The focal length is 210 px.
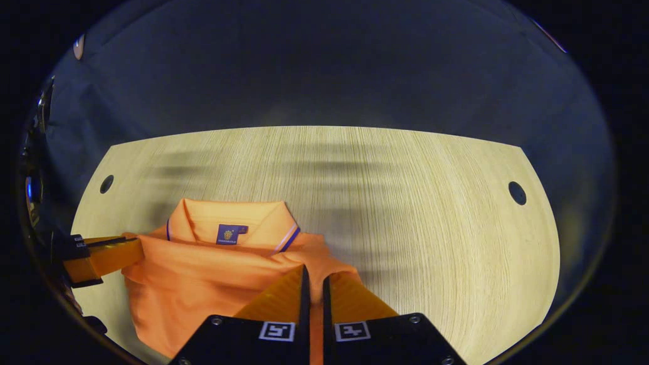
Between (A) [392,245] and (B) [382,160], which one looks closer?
(A) [392,245]

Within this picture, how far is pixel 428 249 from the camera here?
0.20 metres

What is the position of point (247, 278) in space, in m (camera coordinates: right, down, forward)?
(-0.077, 0.111, 0.173)

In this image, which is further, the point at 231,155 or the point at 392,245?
the point at 231,155

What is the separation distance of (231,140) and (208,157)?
53mm

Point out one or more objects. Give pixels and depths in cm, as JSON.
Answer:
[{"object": "collar", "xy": [232, 220], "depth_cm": 22.1}, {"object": "wooden table", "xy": [424, 216], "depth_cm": 23.3}]

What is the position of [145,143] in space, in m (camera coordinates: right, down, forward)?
(-0.426, -0.108, 0.328)

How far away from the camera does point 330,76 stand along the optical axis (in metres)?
0.23

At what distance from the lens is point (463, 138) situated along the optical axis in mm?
329

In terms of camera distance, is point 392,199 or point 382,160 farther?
point 382,160

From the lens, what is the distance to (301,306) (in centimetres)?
8.9

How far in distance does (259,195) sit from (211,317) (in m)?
0.20

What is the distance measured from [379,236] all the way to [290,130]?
239 millimetres

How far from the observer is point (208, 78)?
0.711 ft

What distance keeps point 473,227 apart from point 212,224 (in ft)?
1.14

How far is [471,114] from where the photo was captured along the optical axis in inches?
10.06

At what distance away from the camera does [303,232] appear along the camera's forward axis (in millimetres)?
222

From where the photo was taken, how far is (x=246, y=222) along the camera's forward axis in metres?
0.22
